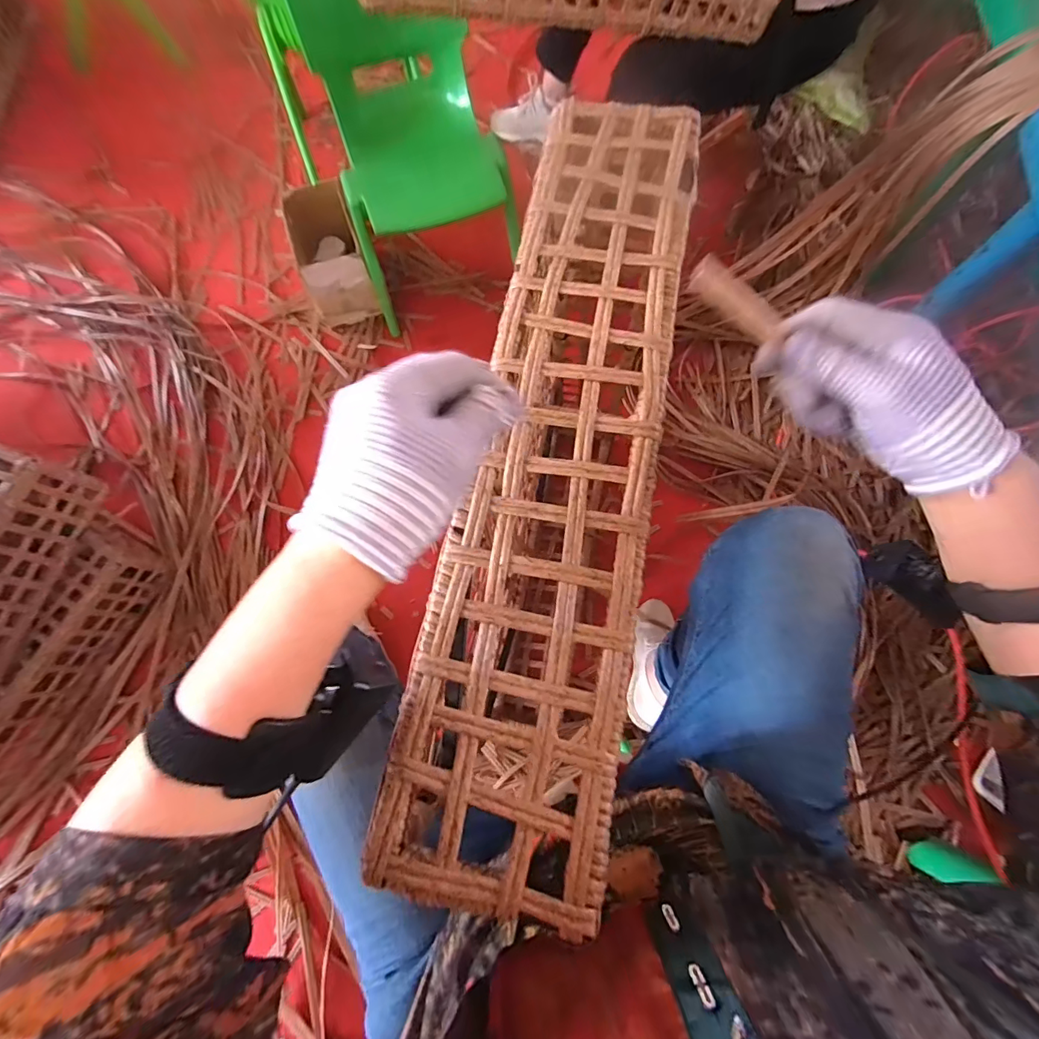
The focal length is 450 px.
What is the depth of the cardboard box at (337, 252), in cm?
107.5
